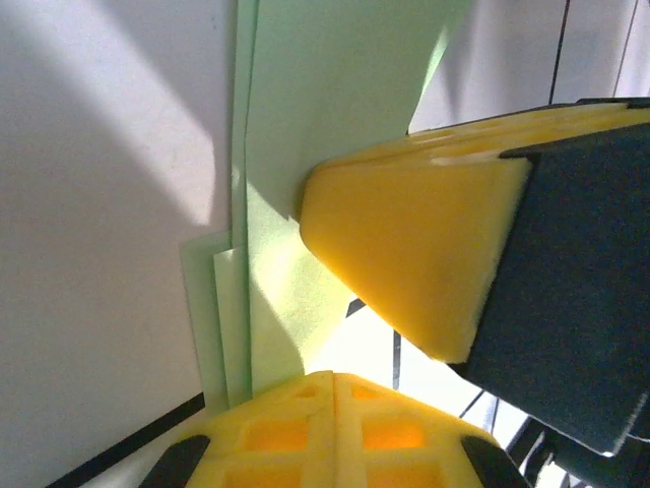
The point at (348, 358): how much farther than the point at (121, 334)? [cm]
approximately 4.7 centimetres
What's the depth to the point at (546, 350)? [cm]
approximately 6.1 centimetres
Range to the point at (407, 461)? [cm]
approximately 5.9 centimetres
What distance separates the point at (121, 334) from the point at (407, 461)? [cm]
approximately 4.8 centimetres
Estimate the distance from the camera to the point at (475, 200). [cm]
approximately 5.6 centimetres
